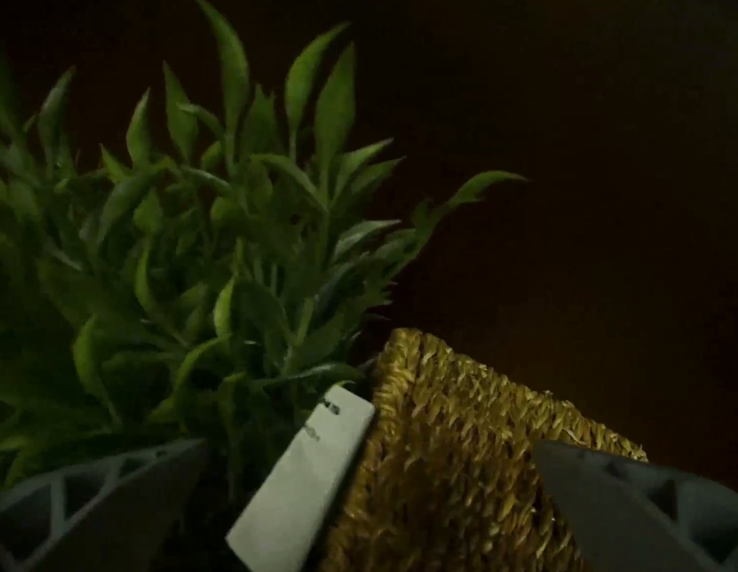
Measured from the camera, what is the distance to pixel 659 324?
28.0 cm

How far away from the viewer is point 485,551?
119 millimetres

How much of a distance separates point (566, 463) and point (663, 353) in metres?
0.25

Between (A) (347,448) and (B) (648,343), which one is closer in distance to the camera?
(A) (347,448)

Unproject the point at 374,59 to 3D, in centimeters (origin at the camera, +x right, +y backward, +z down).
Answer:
(0.2, -24.0, -11.4)

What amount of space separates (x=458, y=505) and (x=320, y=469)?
0.150 feet

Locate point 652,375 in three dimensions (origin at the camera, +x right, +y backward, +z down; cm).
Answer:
(18.6, -29.9, 5.7)

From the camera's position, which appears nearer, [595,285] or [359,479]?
[359,479]

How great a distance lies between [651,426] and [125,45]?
1.371ft

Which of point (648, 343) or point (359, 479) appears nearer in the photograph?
point (359, 479)

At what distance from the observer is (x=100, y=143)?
0.969ft

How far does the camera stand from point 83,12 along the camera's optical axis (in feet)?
0.84

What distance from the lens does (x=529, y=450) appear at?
0.15 m

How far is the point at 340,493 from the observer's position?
0.12 metres

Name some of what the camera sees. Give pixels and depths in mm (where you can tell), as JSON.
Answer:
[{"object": "leaves", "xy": [88, 275]}, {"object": "basket", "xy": [465, 569], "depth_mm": 113}, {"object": "white tag", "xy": [301, 501], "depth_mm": 100}]

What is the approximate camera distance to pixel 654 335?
0.28 m

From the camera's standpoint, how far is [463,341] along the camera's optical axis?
0.32m

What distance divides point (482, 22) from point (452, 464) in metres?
0.20
